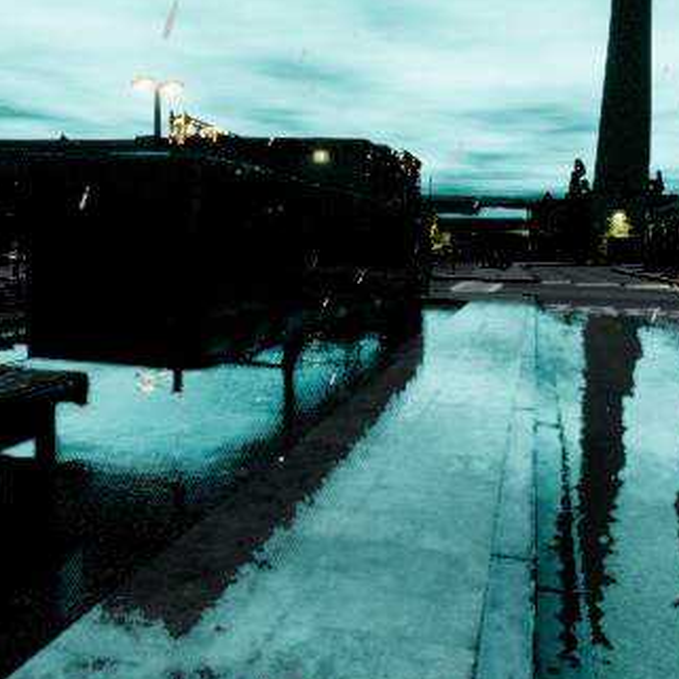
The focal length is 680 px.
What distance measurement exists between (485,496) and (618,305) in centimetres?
2843

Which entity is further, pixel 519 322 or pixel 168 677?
pixel 519 322

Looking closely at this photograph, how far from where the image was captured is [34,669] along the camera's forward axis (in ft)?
13.5

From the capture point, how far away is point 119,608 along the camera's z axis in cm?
473

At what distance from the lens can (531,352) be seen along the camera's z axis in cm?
1541

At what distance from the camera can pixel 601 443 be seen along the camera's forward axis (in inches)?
367

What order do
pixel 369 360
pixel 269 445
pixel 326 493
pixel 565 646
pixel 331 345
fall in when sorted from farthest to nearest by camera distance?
1. pixel 331 345
2. pixel 369 360
3. pixel 269 445
4. pixel 326 493
5. pixel 565 646

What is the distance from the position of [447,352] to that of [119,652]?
11840 mm

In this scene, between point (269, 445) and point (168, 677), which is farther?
point (269, 445)

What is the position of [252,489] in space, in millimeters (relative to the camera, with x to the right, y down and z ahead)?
(-808, 1464, 6839)

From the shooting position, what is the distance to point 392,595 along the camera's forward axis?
4.82 m

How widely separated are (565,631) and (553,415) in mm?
6179

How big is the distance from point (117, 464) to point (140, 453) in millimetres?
463

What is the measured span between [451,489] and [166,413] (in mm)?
6167

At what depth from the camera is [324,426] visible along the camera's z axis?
29.9 ft

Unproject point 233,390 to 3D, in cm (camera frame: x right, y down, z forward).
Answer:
(-195, 96, 1333)

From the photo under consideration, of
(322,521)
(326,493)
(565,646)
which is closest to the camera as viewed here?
(565,646)

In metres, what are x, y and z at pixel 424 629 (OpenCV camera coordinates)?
(0.56, 1.85, 4.40)

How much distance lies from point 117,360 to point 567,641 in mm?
6750

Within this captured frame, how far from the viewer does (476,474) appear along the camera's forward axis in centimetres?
725

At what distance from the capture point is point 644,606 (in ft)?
16.8

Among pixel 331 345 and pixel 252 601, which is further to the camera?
pixel 331 345

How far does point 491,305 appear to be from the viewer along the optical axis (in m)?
27.4
